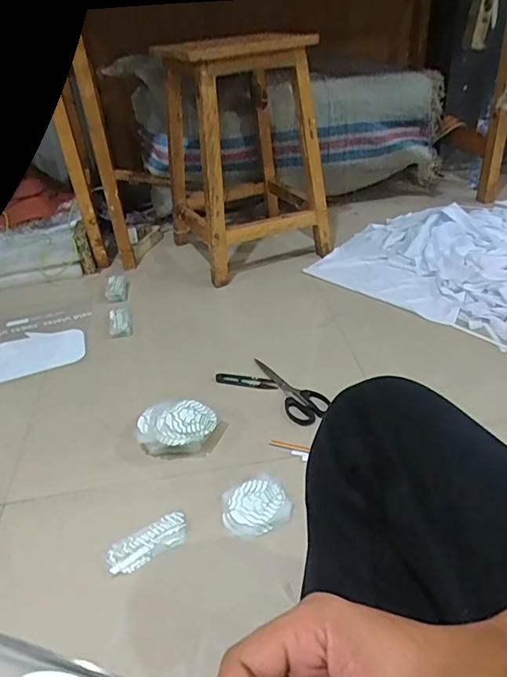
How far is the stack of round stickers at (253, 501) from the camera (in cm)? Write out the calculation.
Opposite edges: (221, 505), (293, 505)
Physical size ≈ 9.9 cm
Size in the image = 293 − 221 = 72 px
Focal length ≈ 500 px
Distance = focal length × physical size ÷ size in the image = 500 × 9.9 ÷ 72 = 68.8 cm
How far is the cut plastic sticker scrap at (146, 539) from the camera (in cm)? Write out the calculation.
Opposite edges: (106, 567), (186, 522)
Physical size ≈ 12.2 cm
Size in the image = √((186 − 106)² + (567 − 522)²) = 92 px
Distance = focal length × physical size ÷ size in the image = 500 × 12.2 ÷ 92 = 66.3 cm
